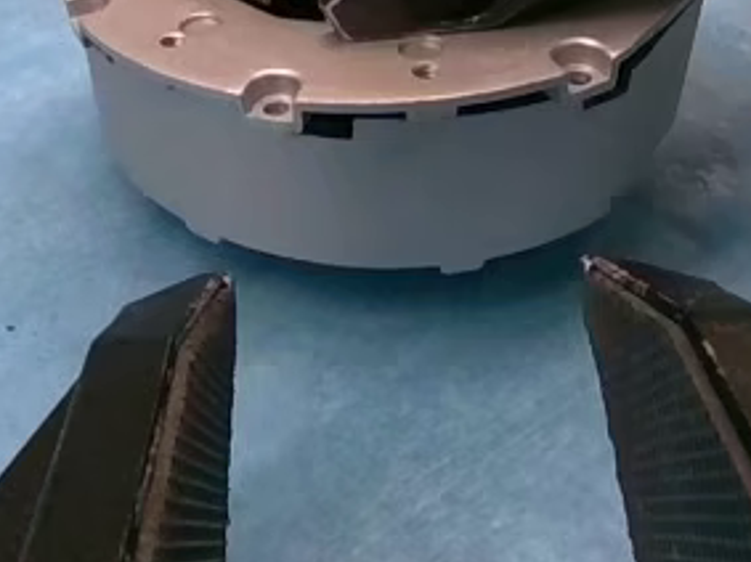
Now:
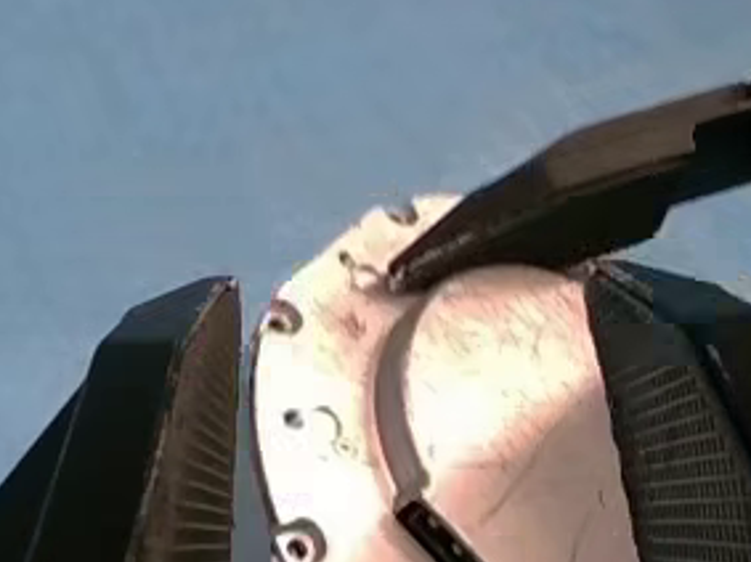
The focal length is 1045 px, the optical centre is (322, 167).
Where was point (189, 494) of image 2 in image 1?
on the gripper
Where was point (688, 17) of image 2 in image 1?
out of view
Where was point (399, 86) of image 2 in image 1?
out of view
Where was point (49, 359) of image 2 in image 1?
out of view
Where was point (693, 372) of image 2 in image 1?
on the gripper
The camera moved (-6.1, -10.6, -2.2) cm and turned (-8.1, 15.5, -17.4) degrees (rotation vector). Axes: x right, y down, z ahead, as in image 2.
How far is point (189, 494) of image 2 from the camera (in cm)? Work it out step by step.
In image 1: it moves with the camera, so can't triangulate
Estimated depth ≈ 8.0 cm
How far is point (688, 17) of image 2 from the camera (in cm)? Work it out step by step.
In image 1: out of view, so can't triangulate
Estimated depth ≈ 39.1 cm
